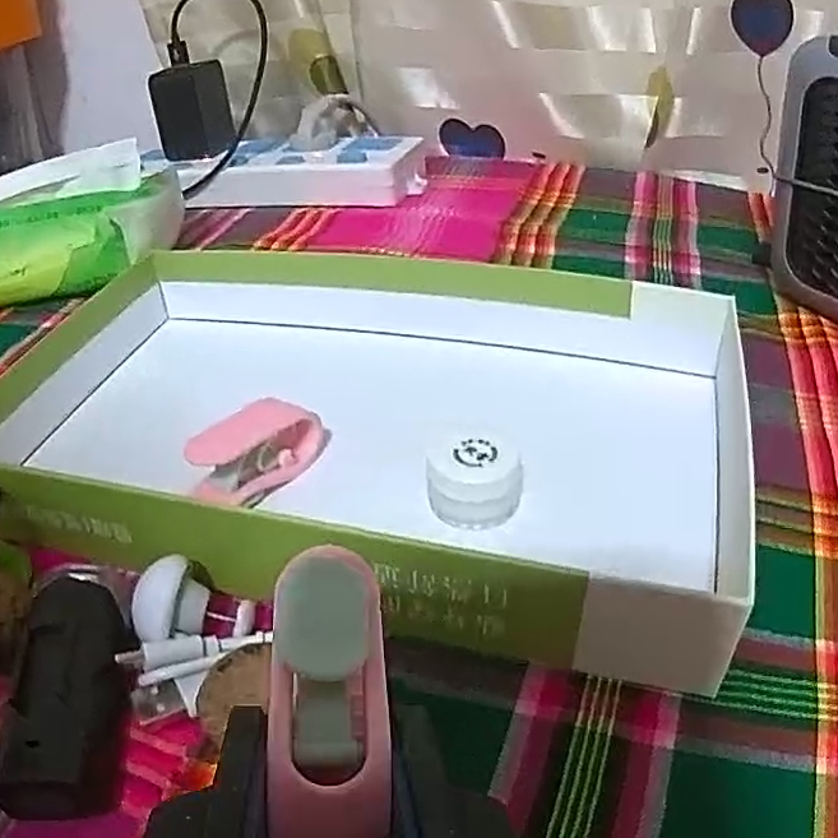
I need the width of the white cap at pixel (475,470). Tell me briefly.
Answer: About 0.027 meters.
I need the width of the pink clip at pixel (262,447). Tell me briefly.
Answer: About 0.027 meters.
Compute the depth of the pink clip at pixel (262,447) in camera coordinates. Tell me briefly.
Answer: It's 0.234 meters away.
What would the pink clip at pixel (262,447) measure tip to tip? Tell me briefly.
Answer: About 0.043 meters, I think.
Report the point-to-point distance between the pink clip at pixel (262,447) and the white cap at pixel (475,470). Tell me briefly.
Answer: Just about 0.063 meters.
